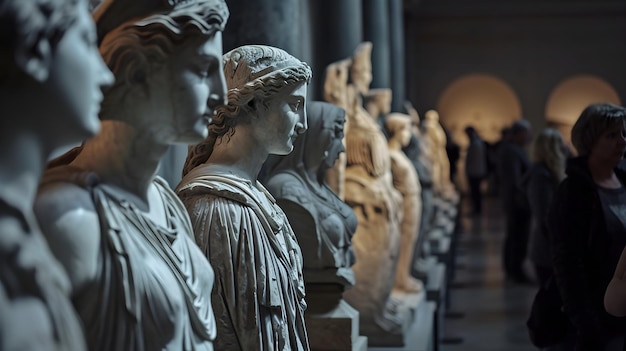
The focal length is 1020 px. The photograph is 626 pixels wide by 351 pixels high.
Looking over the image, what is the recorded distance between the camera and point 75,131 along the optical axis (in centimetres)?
169

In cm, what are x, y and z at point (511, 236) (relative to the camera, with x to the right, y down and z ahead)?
(246, 76, 1266)

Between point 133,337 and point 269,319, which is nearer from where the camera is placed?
point 133,337

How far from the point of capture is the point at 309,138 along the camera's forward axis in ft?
15.7

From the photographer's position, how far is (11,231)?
60.4 inches

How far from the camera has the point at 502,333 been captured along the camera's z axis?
991 centimetres

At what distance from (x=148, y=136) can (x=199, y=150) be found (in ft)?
4.01

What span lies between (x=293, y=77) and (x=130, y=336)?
1.44 m

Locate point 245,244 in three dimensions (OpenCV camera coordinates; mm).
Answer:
(-202, 207, 3053)

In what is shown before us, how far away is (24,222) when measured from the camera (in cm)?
157

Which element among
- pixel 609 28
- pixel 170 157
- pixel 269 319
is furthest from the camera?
pixel 609 28

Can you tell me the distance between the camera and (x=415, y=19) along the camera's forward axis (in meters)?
29.0

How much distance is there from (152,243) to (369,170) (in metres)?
5.12

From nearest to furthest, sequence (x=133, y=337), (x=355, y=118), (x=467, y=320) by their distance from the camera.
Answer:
1. (x=133, y=337)
2. (x=355, y=118)
3. (x=467, y=320)

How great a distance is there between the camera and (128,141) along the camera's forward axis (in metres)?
2.22

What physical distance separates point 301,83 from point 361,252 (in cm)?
373

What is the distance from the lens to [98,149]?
224 centimetres

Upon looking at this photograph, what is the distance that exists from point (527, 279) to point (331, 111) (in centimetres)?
864

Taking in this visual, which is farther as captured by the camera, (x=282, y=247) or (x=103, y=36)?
(x=282, y=247)

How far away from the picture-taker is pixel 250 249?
3041 mm

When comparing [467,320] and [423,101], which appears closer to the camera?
[467,320]

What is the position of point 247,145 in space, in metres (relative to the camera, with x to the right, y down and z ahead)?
(-0.21, -0.10, 3.31)

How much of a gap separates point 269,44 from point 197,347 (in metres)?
3.14
